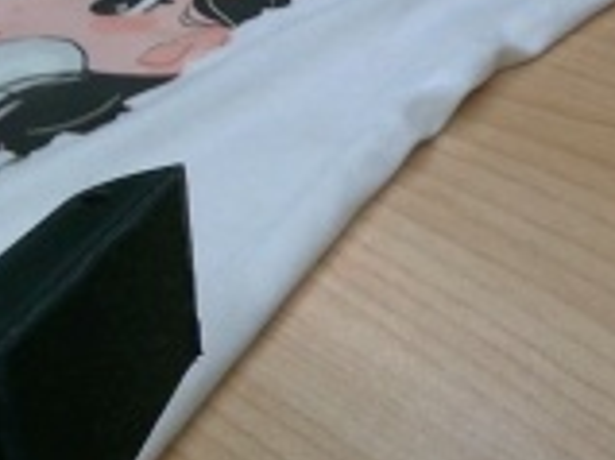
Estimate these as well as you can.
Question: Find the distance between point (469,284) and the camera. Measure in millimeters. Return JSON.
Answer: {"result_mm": 165}

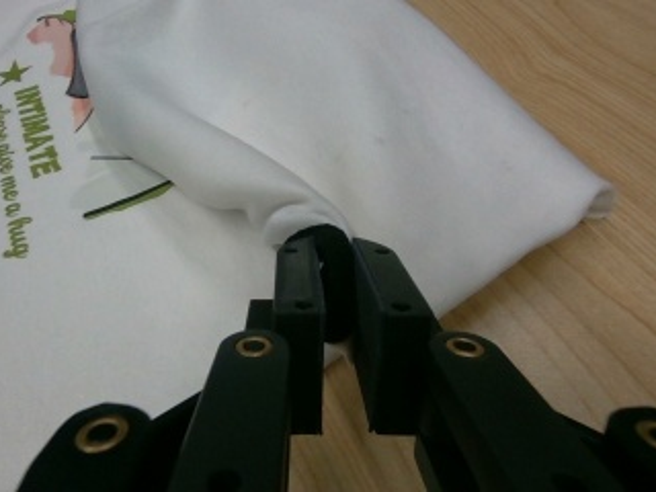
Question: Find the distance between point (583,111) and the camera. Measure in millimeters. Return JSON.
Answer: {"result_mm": 177}

